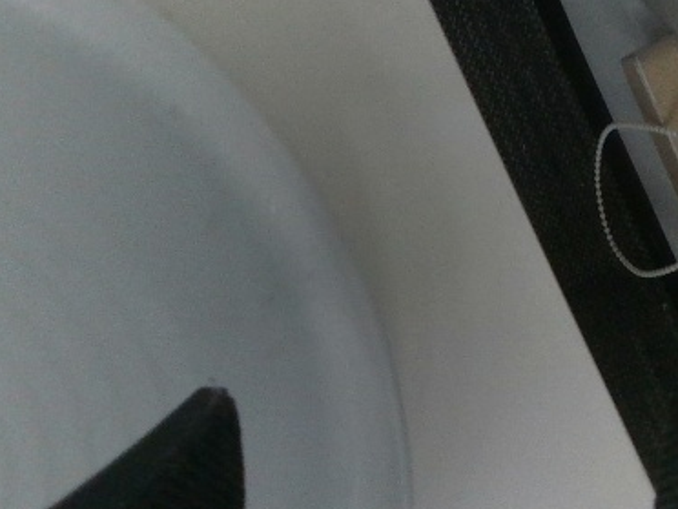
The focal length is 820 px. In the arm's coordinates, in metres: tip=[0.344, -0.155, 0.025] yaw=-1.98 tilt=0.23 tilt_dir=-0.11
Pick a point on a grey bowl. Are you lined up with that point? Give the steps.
Grey bowl: pixel (41, 274)
Spot straight below the gripper: (454, 362)
Gap right in the image ~ -0.081 m
Gap up in the image ~ 0.017 m
Image right, in the arm's axes = (cos(yaw), sin(yaw)) = (cos(-1.98), sin(-1.98)) = (-0.398, -0.917)
Image up, in the arm's axes = (-sin(yaw), cos(yaw)) = (0.917, -0.398)
Move = gap right * image right + gap up * image up = -0.081 * (-0.398, -0.917) + 0.017 * (0.917, -0.398) = (0.048, 0.068) m
Goal = tip + move = (0.344, -0.155) + (0.048, 0.068) = (0.392, -0.087) m
Length of the move = sqrt(0.048**2 + 0.068**2) = 0.083 m
Lined up (within 0.02 m)? 0.083 >= 0.02, so no
